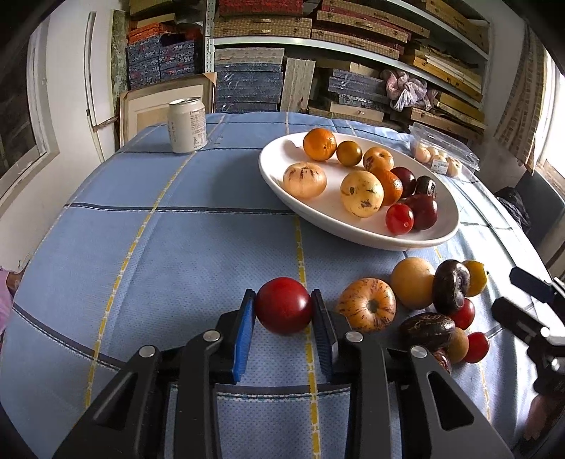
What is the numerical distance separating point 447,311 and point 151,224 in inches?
10.71

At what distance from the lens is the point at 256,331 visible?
0.446 ft

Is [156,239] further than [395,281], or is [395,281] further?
[156,239]

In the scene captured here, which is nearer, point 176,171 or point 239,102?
point 176,171

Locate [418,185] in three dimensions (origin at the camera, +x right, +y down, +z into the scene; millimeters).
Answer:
(162, -66, 218)

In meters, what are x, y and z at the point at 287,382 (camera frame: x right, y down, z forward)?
(0.002, 0.087, 0.113)

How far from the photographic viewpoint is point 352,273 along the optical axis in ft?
0.573

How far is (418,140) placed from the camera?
384 millimetres

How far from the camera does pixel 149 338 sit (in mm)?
120

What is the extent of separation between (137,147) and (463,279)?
51.5 centimetres

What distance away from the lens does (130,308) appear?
0.132m

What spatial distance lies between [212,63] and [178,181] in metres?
1.159

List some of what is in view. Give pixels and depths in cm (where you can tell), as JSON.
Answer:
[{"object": "pale drink can", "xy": [187, 125], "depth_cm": 27.8}, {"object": "blue checked tablecloth", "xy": [176, 247], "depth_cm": 17.8}, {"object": "leaning framed board", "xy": [166, 102]}, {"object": "red fruit", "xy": [283, 305], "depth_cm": 10.7}]

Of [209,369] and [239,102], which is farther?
[239,102]

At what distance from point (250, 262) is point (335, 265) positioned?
0.071 metres

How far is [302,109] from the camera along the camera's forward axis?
44.85 inches

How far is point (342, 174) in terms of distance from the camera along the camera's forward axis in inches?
10.96

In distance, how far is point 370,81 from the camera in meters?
0.959
